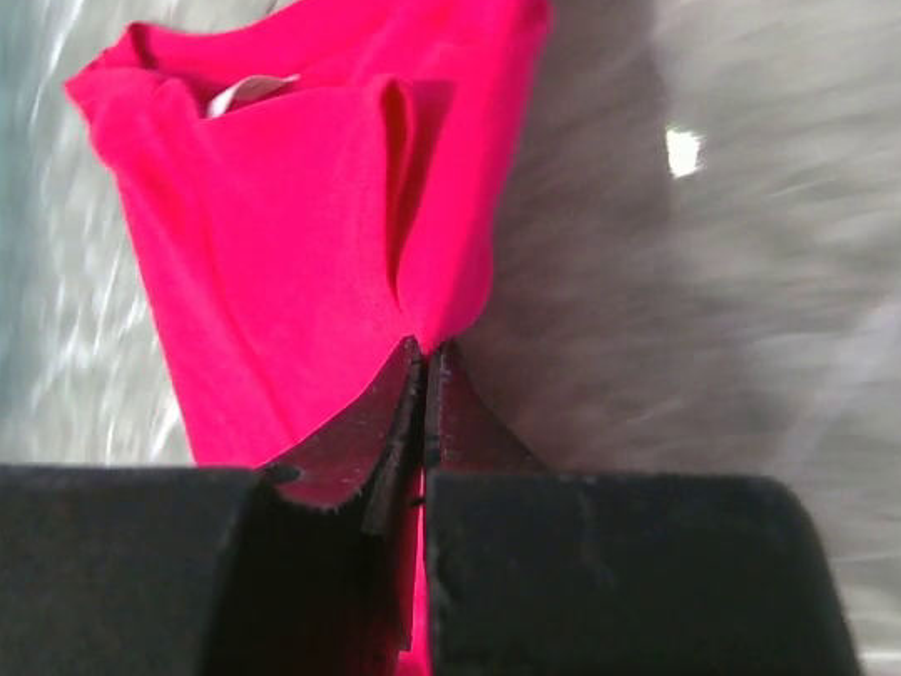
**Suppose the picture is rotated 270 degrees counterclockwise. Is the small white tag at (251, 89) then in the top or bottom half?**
Top.

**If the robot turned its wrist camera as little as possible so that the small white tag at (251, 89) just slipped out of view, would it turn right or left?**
Right.

